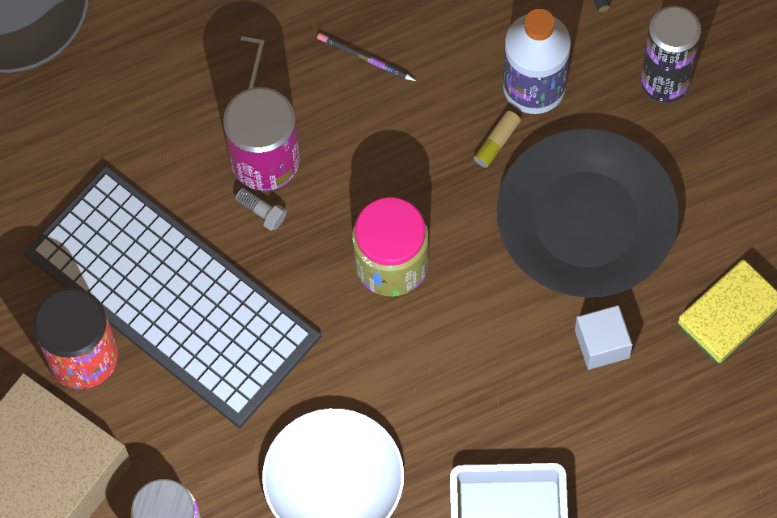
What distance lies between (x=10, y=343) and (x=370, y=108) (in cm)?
45.9

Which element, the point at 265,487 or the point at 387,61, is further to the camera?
the point at 387,61

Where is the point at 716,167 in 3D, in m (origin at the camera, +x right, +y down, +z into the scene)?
(0.350, -0.098, 2.769)

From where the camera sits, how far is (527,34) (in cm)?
267.2

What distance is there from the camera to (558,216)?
2.75m

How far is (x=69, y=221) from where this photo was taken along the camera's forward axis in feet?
8.99

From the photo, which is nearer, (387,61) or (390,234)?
(390,234)

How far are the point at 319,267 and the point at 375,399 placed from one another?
0.16 m

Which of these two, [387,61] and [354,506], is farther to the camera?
[387,61]

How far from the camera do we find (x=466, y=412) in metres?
2.67

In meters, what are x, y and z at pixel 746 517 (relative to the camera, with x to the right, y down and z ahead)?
(0.362, 0.262, 2.630)

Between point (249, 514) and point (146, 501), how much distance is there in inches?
5.49

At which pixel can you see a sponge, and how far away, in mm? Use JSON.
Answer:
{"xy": [730, 312], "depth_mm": 2684}

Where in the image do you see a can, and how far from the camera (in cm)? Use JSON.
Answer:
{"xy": [670, 53], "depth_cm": 268.0}

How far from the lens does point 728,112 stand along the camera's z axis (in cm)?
279.2

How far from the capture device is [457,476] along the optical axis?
2.61 m

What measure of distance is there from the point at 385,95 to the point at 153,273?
32.1cm

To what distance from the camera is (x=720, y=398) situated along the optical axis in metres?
2.68

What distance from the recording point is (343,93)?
9.212ft
